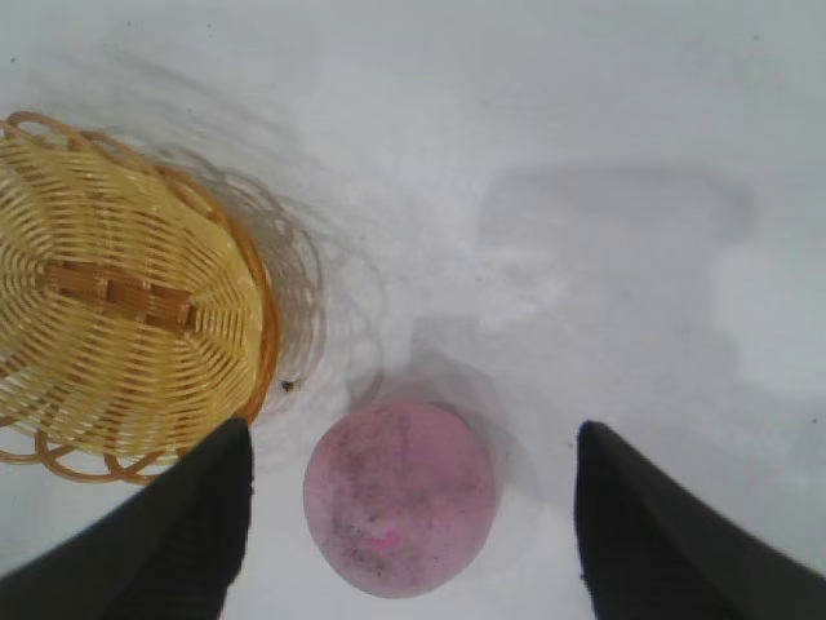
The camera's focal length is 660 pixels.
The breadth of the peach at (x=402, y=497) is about 63 millimeters.
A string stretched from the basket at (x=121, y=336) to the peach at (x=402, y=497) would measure 136 millimeters.
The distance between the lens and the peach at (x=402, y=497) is 197 millimeters.
